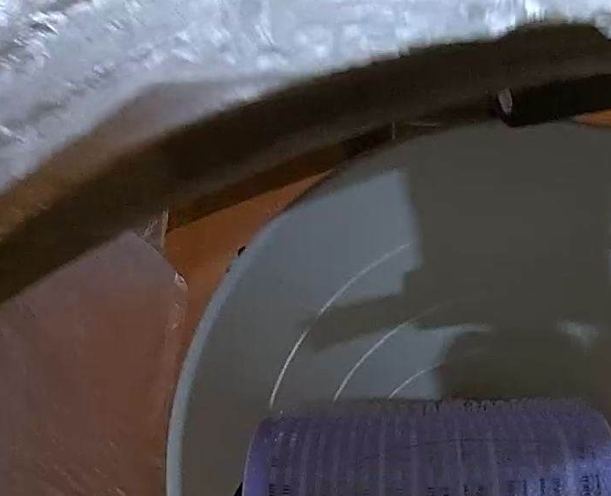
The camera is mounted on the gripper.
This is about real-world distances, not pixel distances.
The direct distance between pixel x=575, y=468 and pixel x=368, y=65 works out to 74 millimeters.
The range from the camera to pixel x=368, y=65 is 69 millimeters.
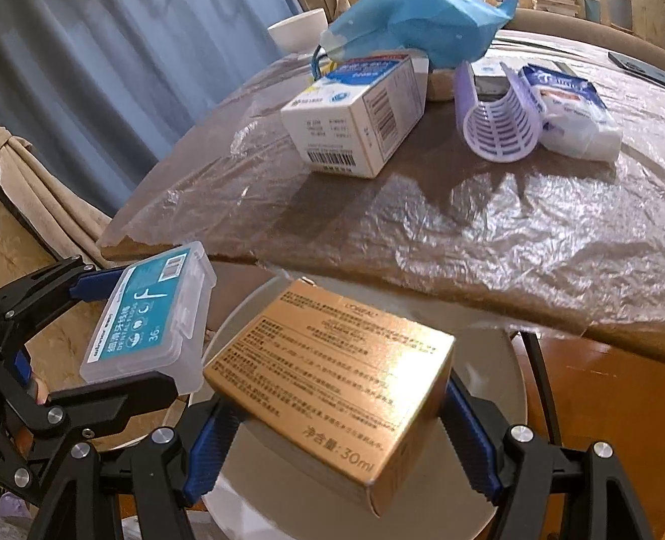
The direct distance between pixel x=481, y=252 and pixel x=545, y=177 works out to 61 millimeters.
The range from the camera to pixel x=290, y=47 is 358 millimeters.
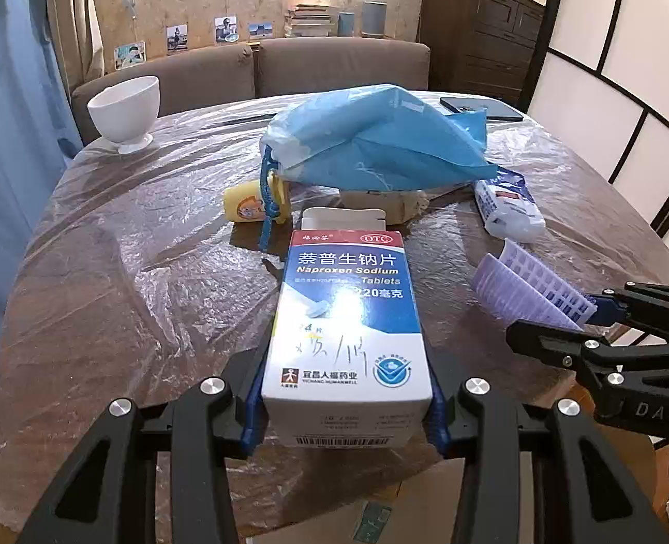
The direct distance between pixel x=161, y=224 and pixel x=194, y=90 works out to 1381 millimeters.
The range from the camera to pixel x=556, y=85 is 795 millimeters.
